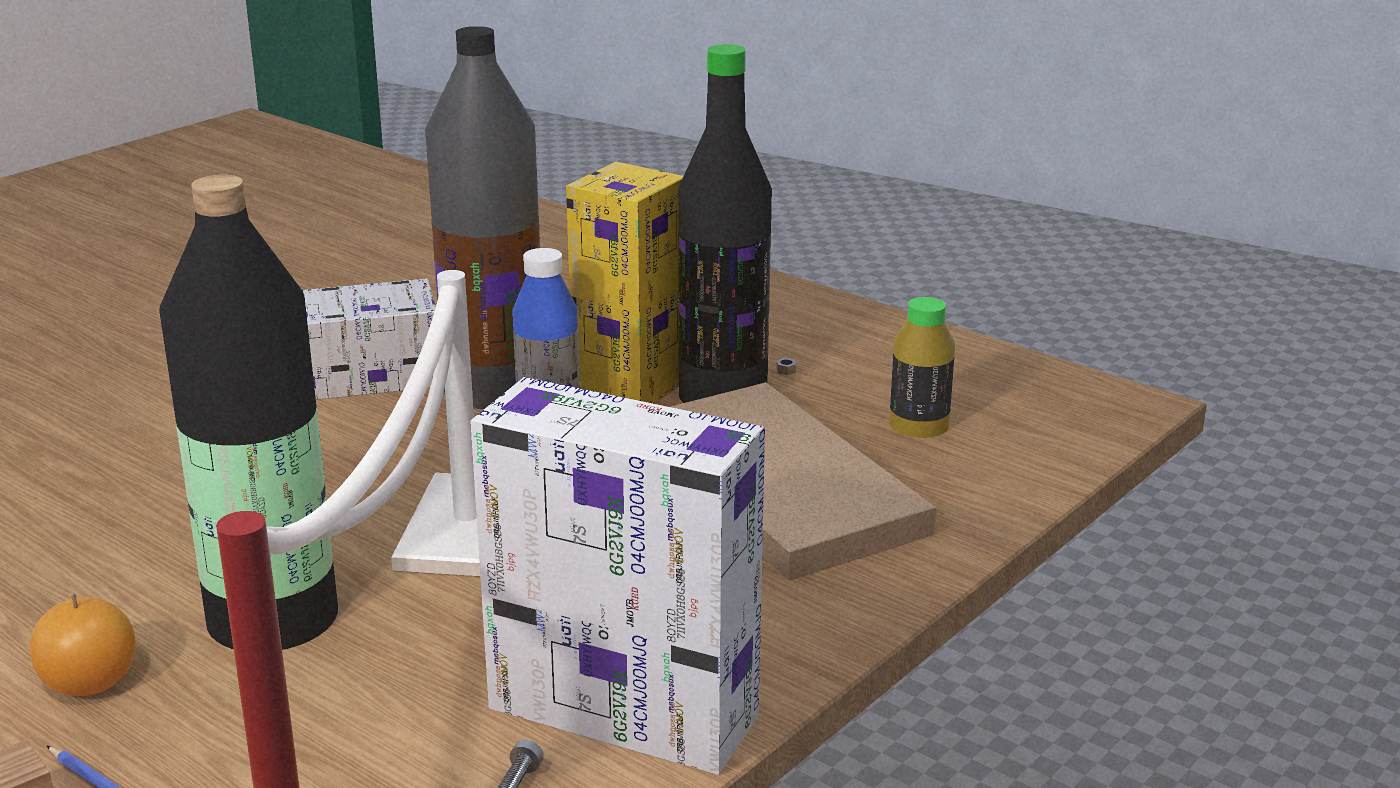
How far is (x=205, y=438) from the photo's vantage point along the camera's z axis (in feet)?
3.524

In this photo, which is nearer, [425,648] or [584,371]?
[425,648]

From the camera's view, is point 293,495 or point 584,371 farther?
point 584,371

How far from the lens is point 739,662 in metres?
1.026

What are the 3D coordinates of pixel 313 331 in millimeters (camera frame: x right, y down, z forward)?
(-323, -52, 1445)

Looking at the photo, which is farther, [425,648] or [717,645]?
[425,648]

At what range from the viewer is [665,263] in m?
1.427

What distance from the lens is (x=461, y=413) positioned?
4.021 feet

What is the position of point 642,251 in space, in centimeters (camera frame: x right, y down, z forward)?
(-4.6, -11.5, 139.2)

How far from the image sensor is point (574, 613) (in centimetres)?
102.5

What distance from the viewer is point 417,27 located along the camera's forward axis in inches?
195.23

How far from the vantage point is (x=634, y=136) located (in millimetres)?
4649

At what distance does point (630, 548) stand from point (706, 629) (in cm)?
6.3

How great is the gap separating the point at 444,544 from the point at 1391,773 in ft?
5.111

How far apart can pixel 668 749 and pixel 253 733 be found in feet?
0.903

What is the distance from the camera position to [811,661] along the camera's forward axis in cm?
113.5

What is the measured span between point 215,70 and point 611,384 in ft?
3.154
